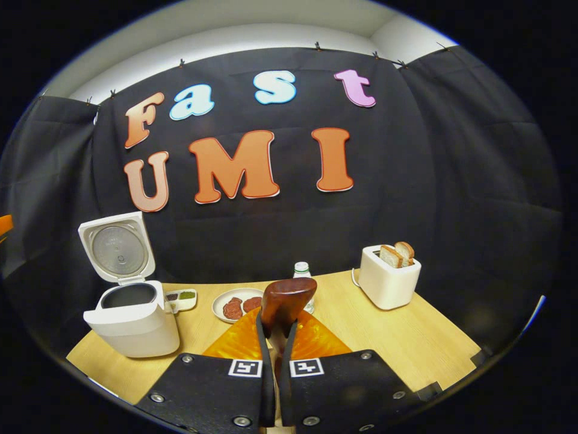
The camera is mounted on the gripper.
camera to pixel column 195, row 272 distance pls
Use cm. Round it.
83
Calculate the distance from pixel column 195, row 272 to pixel column 329, row 357. Use cm. Round it.
93
What's the as-the-crow-flies distance from pixel column 236, row 273 to pixel column 413, row 170, in cm? Round it.
101
Can you tell how far pixel column 311, row 242 is from the camera, in cm? Round it.
81
distance from camera to pixel column 413, row 170, in cm? Round it.
75
